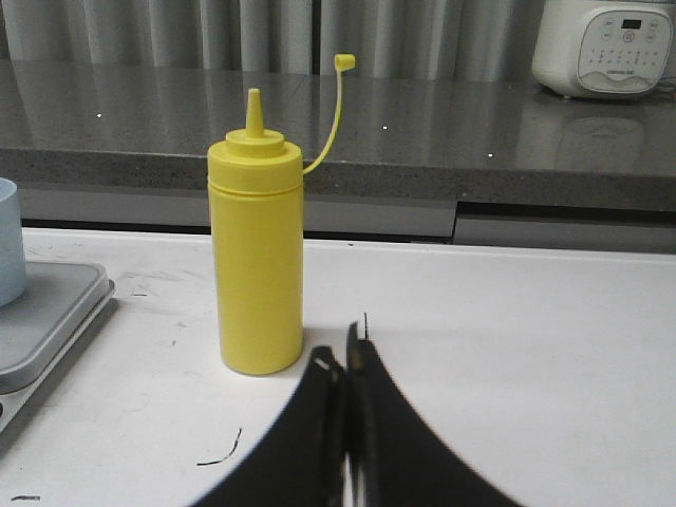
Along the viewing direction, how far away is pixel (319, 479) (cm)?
6.6
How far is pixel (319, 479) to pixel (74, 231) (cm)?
61.1
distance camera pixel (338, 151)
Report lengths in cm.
58.5
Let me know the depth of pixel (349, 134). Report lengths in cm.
65.3
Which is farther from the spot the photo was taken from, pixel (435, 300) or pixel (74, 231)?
pixel (74, 231)
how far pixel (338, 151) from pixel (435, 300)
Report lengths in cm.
20.9
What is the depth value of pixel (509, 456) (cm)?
32.0
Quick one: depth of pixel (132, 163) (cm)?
56.0
